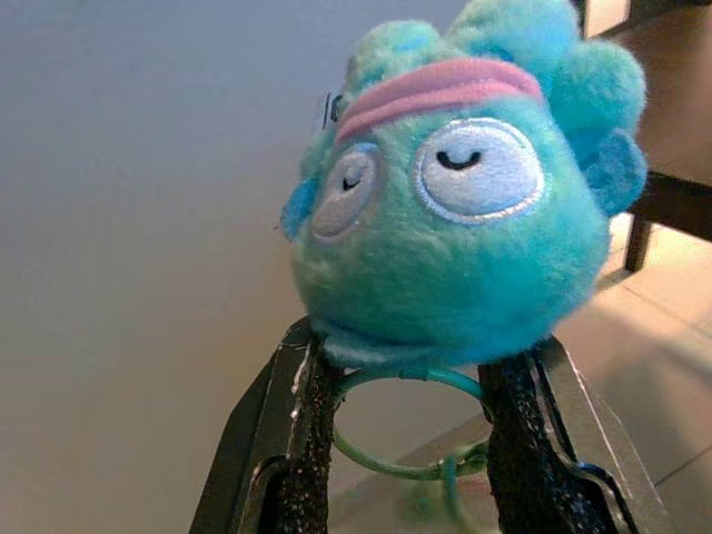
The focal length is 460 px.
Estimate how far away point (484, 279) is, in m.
0.076
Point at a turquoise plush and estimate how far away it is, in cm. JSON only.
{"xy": [418, 284], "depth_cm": 7.4}
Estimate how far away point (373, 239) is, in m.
0.079
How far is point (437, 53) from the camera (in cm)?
9.8
